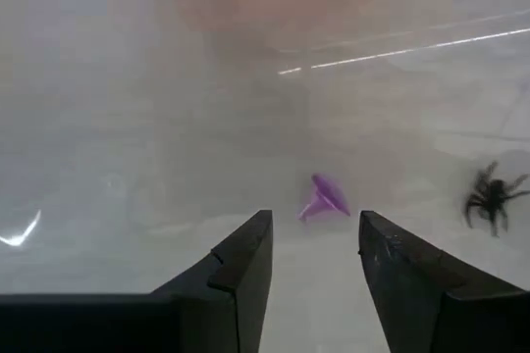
To widen the gap between the black spider trinket seen at <492, 197> and the small purple trinket seen at <324, 199> by nudging only the small purple trinket seen at <324, 199>, which side of the small purple trinket seen at <324, 199> do you touch, right or left, in the camera's view? right
Suppose a hand passes sideways just in front of the lens, blocking the small purple trinket seen at <324, 199> earlier than the black spider trinket seen at <492, 197>. From which side, right or left, did it enter? left
